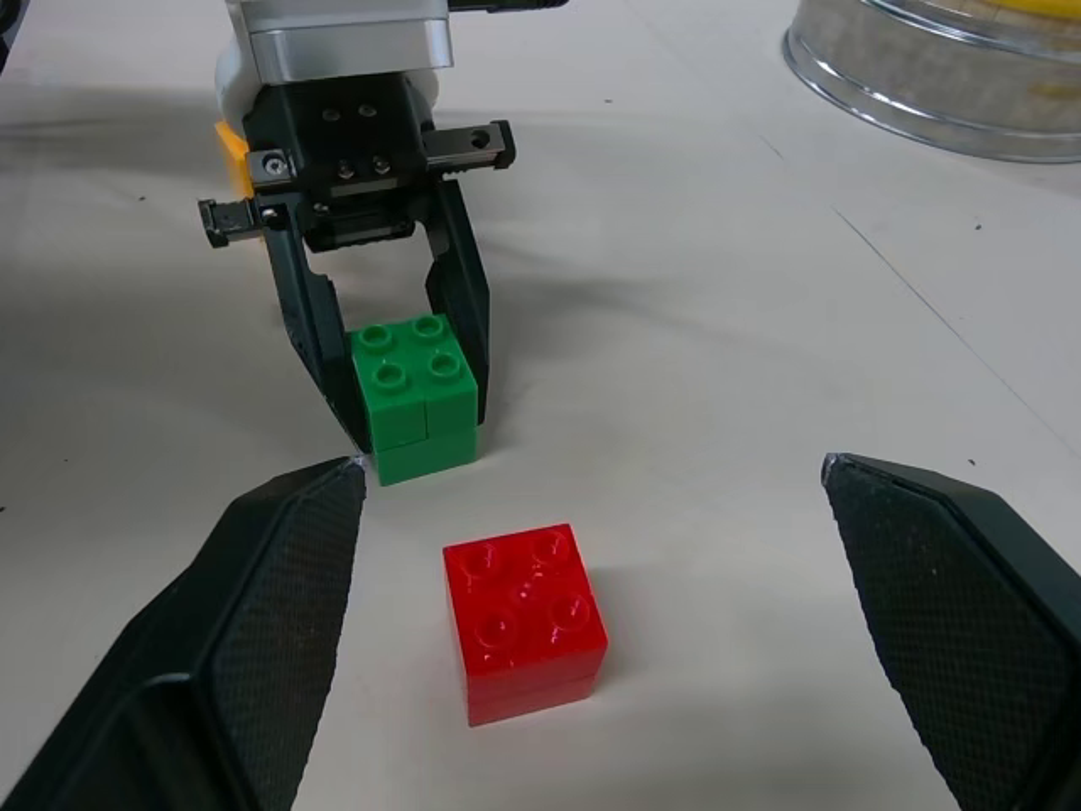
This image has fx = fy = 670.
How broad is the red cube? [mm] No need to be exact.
~29 mm

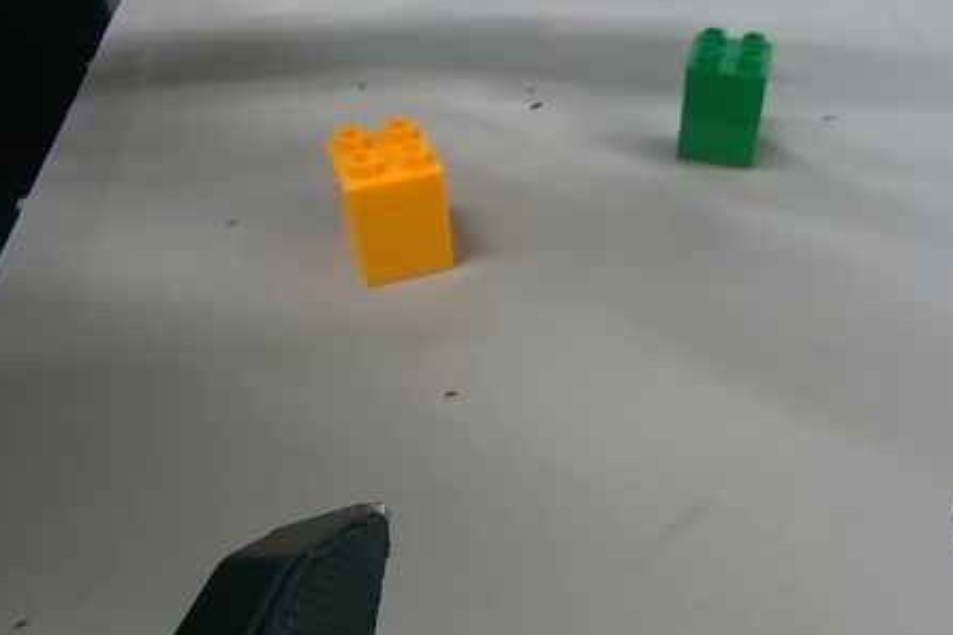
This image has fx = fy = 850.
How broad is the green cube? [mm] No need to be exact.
~27 mm

